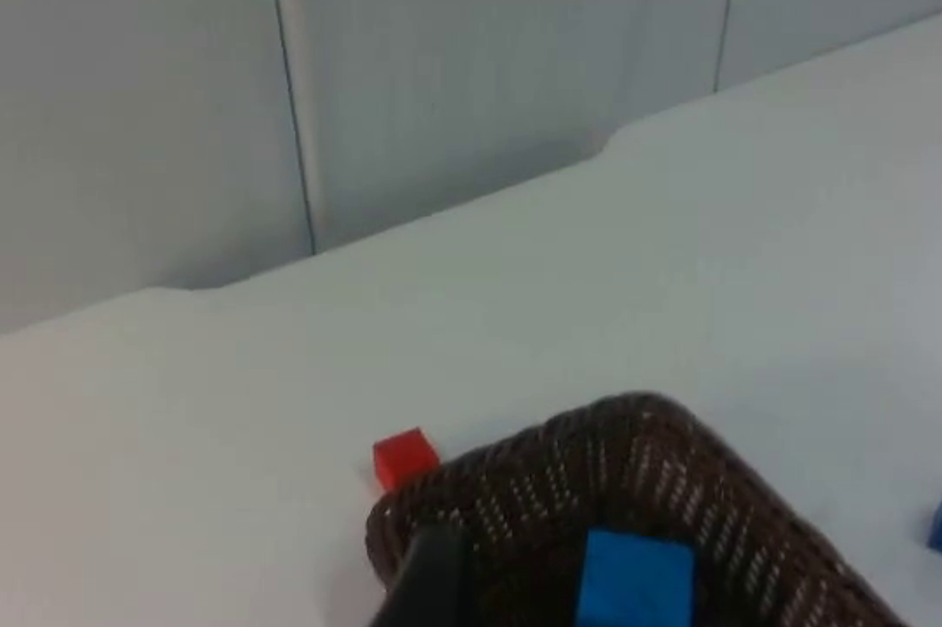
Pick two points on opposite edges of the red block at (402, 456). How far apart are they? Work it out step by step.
Physical size ≈ 3.4 cm
Opposite edges: (375, 471), (428, 443)
Size in the image = √((428 - 375)² + (471 - 443)²) = 60 px
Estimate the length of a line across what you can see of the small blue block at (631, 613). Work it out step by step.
Physical size ≈ 4.9 cm
Opposite edges: (577, 605), (689, 623)
Size in the image = √((689 - 577)² + (623 - 605)²) = 113 px
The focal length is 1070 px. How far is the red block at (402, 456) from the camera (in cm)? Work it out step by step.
Distance = focal length · physical size / size in the image = 1070 · 3.4 / 60 = 60.6 cm
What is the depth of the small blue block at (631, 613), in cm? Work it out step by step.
Distance = focal length · physical size / size in the image = 1070 · 4.9 / 113 = 46.4 cm
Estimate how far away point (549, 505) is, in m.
0.575
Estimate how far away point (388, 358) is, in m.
0.712
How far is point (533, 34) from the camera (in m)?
0.832
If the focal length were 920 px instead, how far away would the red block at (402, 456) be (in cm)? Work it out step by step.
Distance = focal length · physical size / size in the image = 920 · 3.4 / 60 = 52.1 cm
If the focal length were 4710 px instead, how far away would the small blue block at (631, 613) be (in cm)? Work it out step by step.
Distance = focal length · physical size / size in the image = 4710 · 4.9 / 113 = 204.2 cm
